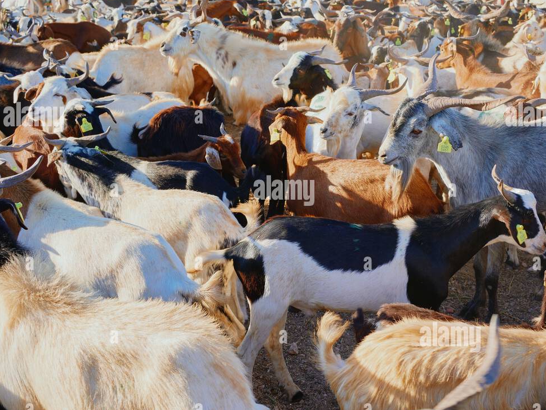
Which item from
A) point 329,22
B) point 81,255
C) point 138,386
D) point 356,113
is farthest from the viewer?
point 329,22

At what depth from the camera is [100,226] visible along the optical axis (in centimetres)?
416

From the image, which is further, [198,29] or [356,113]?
[198,29]

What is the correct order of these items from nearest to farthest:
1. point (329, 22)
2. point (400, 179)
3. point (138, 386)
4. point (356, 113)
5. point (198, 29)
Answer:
point (138, 386) → point (400, 179) → point (356, 113) → point (198, 29) → point (329, 22)

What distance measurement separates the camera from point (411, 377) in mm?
2973

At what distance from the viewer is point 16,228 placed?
426 centimetres

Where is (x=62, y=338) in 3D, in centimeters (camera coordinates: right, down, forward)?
(-99, 63, 295)

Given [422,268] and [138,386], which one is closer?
[138,386]

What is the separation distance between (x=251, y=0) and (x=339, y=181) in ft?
55.2

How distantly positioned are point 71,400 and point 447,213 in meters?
2.87

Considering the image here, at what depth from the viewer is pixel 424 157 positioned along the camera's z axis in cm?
530

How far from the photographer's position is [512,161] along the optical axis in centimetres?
550

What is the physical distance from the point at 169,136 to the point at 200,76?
3775mm

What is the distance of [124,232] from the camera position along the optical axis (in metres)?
4.07

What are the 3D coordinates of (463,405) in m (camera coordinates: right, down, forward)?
(0.69, 0.73, 2.24)

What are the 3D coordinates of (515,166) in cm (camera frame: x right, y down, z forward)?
(213, -34, 548)

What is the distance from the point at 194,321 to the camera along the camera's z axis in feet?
9.66

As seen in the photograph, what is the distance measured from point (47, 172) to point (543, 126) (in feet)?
15.0

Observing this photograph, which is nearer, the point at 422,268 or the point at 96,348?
the point at 96,348

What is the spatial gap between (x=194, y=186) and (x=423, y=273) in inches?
85.8

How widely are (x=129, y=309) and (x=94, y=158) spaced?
2564 millimetres

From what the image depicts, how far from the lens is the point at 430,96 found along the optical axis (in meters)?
5.82

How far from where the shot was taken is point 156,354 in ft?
8.84
